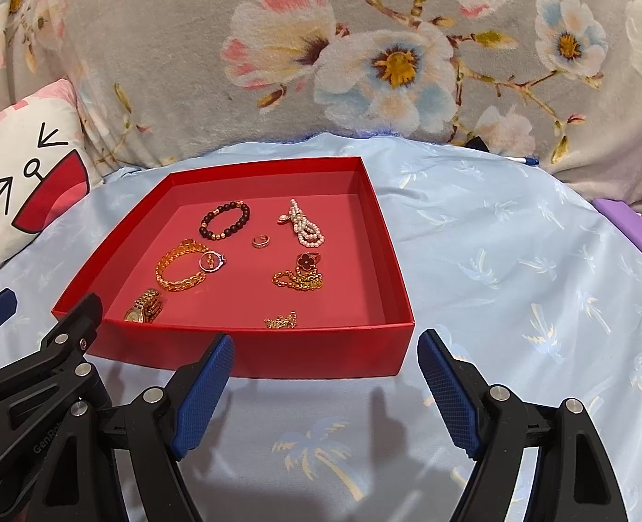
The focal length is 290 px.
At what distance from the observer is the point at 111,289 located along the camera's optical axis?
210 millimetres

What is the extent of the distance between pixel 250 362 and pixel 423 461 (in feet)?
0.353

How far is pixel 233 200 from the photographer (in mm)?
343

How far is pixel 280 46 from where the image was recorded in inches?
13.00

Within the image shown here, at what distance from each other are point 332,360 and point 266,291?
95 mm

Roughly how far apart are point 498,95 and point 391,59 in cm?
18.5

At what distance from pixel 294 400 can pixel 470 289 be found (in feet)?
0.526

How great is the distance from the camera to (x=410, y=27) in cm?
28.7

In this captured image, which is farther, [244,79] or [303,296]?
[244,79]

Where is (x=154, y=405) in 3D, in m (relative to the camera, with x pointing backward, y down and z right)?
(-0.063, 0.040, -0.046)

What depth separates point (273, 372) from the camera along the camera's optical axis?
6.08 inches

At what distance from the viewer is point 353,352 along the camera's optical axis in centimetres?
14.0

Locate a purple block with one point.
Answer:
[639, 242]

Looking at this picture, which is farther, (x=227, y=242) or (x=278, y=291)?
(x=227, y=242)

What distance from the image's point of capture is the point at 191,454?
0.390 ft

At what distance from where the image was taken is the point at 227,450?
123mm

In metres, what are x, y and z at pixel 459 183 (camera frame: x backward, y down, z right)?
(-0.318, -0.097, 0.172)
